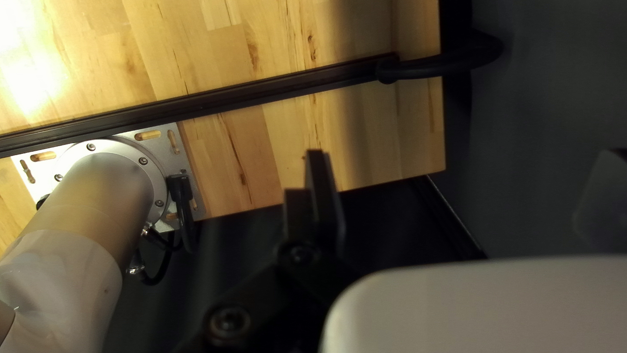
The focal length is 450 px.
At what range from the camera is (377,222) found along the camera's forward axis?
2.609 feet

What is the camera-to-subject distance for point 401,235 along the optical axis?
30.10 inches

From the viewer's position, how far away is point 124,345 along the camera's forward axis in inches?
24.74

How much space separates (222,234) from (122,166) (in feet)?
1.258

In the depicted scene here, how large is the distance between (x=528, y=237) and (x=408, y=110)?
200 millimetres

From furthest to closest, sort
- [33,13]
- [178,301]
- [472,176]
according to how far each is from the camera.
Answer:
[178,301] > [472,176] > [33,13]

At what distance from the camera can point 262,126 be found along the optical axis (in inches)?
19.19

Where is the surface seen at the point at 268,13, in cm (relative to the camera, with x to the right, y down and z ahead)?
(-4.4, -15.7, 43.3)

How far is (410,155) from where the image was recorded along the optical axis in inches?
20.75

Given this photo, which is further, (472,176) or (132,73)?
(472,176)

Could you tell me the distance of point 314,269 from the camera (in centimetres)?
9.9

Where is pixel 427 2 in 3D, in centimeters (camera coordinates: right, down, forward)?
(10.8, -16.7, 44.6)

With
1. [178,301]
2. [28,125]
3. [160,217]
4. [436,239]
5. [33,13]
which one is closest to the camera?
[33,13]

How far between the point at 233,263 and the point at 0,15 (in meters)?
0.487

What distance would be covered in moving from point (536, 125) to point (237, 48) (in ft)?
0.998

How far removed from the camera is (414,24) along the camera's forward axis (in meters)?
0.454

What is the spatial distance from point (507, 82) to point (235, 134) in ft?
0.964

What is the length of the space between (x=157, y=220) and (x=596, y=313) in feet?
1.645

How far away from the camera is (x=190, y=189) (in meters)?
0.510

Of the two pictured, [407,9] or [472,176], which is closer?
[407,9]

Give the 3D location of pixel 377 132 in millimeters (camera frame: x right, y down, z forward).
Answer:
(70, -48, 508)

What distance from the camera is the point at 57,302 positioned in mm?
296

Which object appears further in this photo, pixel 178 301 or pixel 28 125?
pixel 178 301
